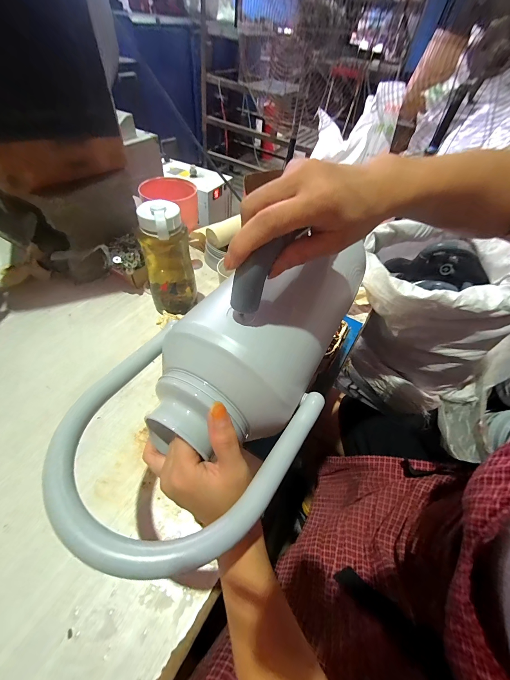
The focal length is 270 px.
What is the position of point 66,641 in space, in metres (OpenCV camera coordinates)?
(-0.191, 0.304, 0.272)

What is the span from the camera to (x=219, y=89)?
83.41 inches

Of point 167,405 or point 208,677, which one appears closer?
point 167,405

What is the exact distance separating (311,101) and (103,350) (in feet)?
5.470

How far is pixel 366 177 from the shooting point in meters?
0.205

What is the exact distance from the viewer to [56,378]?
463 mm

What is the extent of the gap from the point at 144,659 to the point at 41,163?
703 mm

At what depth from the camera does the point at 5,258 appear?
662 mm

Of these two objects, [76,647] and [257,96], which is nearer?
[76,647]

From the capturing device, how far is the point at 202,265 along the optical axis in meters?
0.703

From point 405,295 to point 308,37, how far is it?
1.429 metres

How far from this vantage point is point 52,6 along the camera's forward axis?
326 mm

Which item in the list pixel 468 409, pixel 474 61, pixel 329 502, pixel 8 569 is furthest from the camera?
pixel 474 61

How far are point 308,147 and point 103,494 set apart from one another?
2578 millimetres

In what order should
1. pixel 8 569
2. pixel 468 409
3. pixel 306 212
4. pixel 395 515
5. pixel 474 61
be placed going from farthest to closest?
pixel 474 61
pixel 468 409
pixel 395 515
pixel 8 569
pixel 306 212

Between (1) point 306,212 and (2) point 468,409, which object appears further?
(2) point 468,409

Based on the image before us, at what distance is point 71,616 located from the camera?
28.5 cm

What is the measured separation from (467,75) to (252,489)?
1683mm

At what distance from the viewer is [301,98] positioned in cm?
137.9

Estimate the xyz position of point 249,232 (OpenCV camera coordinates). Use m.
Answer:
(-0.004, -0.073, 0.183)

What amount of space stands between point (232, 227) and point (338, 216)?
46.7 cm

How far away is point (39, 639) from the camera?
0.898 ft

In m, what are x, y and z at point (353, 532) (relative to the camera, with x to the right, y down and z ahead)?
(0.169, 0.331, 0.463)
